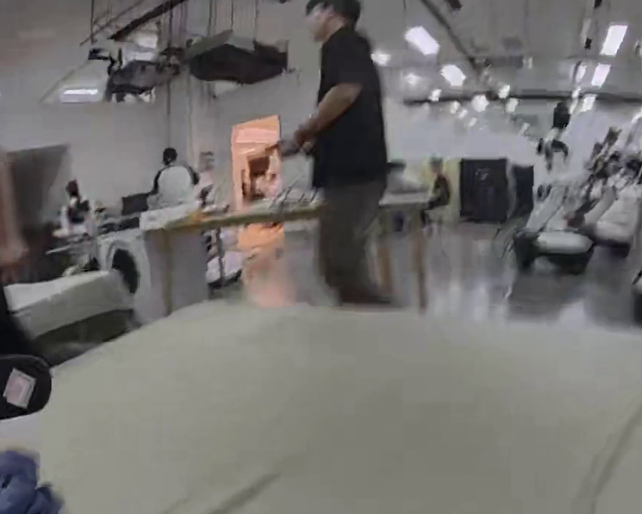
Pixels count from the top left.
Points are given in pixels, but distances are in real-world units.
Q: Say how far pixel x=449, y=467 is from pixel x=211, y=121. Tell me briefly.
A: About 8.63m apart.
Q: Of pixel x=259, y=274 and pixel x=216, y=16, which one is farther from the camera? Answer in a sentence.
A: I'd go with pixel x=216, y=16.
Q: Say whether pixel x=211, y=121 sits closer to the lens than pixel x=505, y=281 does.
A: no
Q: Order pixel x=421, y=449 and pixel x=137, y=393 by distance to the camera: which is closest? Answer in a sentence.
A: The closer one is pixel x=421, y=449.
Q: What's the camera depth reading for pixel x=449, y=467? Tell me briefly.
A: About 0.45m.
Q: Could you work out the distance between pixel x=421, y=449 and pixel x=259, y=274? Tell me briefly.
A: Estimated: 4.55m.
